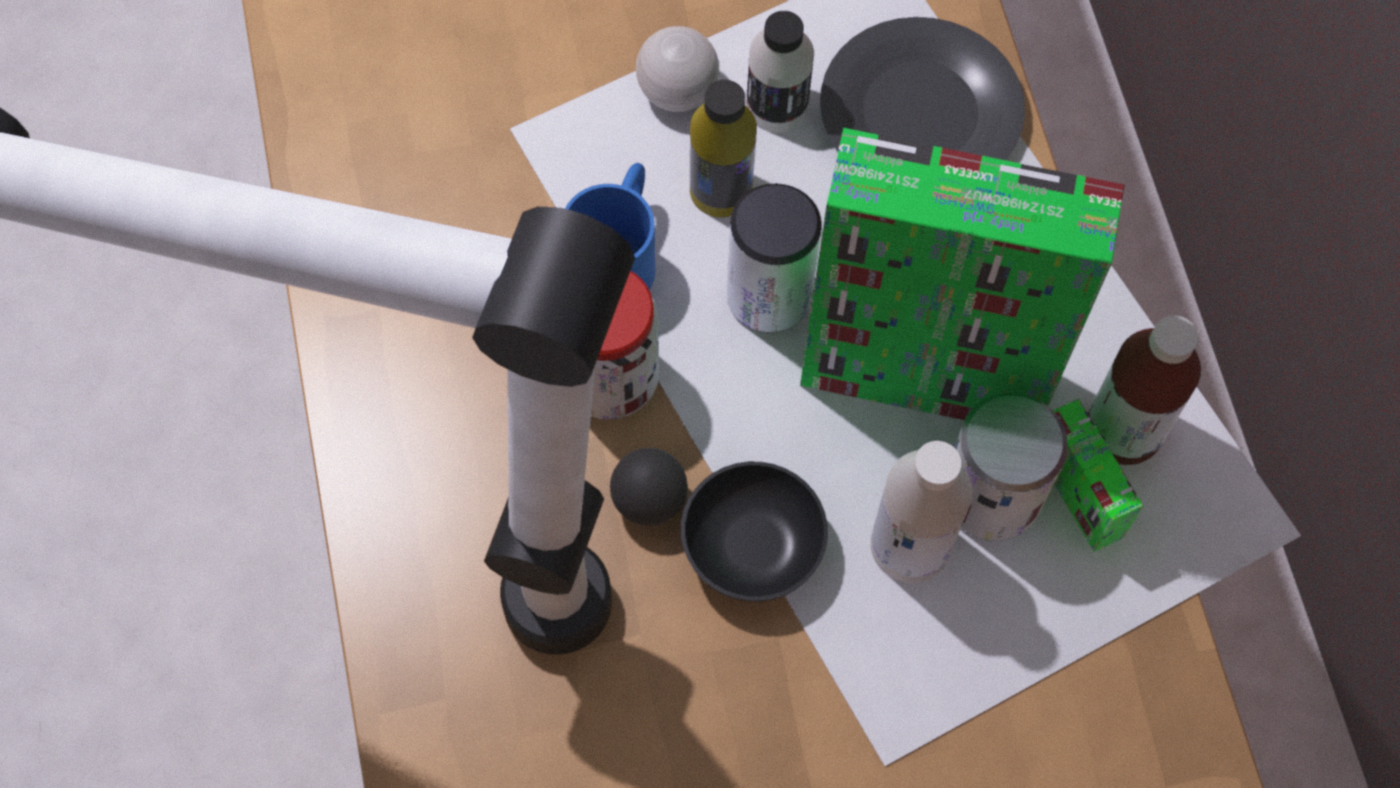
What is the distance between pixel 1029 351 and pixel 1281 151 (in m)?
0.70

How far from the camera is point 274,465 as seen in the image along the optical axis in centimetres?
216.1

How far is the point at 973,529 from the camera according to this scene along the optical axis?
1437mm

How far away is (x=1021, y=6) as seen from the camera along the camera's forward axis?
2.41 m

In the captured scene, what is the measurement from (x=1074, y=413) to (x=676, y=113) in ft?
1.35

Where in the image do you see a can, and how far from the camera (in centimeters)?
[1009, 463], 135.7 centimeters

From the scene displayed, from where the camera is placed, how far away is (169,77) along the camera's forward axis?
2.35 m

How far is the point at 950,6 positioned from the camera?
5.372 feet

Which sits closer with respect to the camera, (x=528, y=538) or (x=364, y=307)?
(x=528, y=538)

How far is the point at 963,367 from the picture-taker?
4.610 feet

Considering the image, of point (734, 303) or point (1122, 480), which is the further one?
point (734, 303)

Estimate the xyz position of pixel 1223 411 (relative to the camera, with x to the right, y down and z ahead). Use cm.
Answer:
(58.2, 1.9, 220.0)

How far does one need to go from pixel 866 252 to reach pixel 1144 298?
1051 mm

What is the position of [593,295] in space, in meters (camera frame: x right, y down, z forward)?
(-0.050, -0.046, 0.927)

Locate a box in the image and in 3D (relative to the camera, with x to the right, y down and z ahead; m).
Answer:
(952, 275), at (0.164, -0.077, 1.284)

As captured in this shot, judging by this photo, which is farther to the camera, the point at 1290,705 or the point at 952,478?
the point at 1290,705

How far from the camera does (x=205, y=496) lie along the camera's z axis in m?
2.15

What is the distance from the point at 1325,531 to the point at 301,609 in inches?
41.94

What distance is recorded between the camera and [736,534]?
1.45 metres
